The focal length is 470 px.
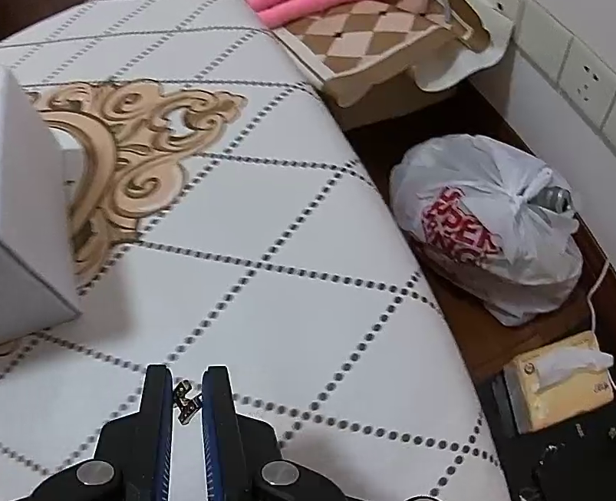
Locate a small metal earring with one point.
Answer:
(186,400)

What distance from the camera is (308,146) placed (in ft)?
0.77

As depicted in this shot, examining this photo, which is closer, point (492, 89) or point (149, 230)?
point (149, 230)

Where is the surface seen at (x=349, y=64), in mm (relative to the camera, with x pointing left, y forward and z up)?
(-66, 613, 250)

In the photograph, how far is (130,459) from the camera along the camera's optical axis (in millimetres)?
75

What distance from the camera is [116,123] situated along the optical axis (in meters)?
0.26

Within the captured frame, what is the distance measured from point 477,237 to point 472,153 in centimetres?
16.0

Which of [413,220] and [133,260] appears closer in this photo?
[133,260]

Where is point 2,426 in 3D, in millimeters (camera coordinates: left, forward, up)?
(133, 169, -81)

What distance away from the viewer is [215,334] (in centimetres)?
18.9

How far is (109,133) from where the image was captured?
0.26m

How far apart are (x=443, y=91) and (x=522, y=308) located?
0.34 meters

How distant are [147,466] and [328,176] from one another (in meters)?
0.17

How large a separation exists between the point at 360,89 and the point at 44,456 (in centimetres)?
57.3

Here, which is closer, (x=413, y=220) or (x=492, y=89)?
(x=413, y=220)

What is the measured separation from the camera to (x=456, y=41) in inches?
24.59

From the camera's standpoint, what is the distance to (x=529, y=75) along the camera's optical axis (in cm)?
60.8

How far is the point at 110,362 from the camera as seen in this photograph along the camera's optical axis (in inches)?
7.26
